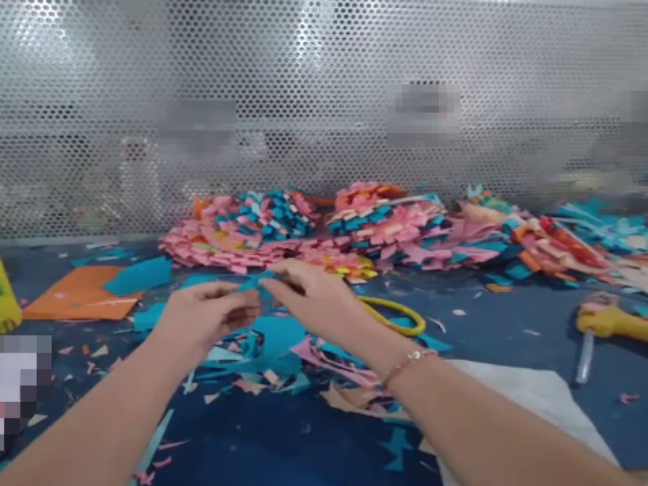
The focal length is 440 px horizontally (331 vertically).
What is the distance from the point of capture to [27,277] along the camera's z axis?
0.564 metres

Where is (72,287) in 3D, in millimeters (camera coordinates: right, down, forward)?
(-328, 78, 532)

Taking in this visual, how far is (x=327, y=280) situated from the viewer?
0.372 metres

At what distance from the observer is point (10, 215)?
0.731 meters

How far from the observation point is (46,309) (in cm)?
47.9

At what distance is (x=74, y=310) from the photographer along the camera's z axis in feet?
1.568

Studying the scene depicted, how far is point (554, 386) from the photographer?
40.5cm

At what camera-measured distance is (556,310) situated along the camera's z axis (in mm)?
558

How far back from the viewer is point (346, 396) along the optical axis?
0.366 metres

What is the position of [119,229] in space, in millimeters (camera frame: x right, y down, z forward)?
(-369, -31, 749)

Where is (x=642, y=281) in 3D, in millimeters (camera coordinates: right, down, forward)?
(418, 69, 659)

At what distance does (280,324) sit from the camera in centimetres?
47.0
